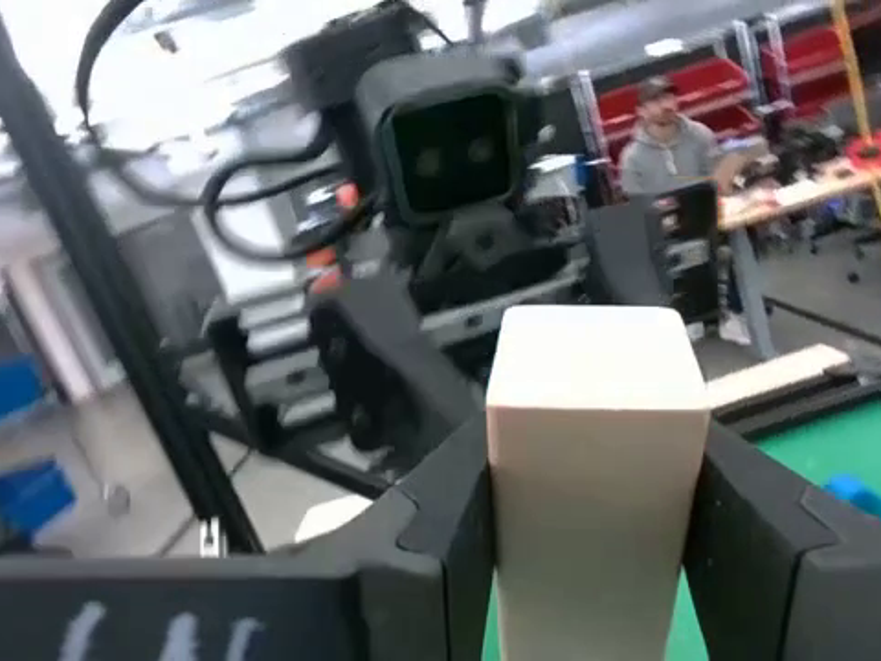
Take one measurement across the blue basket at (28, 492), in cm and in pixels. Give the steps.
Actual size: about 27.0 cm
Edges: (12, 470), (51, 519)
Apparent size = sqrt((51 - 12)^2 + (519 - 470)^2) = 63 px
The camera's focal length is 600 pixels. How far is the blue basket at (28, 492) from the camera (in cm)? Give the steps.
Distance from the camera = focal length * actual size / apparent size = 600 * 27.0 / 63 = 257.1 cm
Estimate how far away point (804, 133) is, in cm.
269.4
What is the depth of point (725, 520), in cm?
7.5
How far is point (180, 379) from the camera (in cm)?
57.0
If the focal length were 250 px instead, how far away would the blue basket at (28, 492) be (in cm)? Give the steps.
Distance from the camera = focal length * actual size / apparent size = 250 * 27.0 / 63 = 107.1 cm
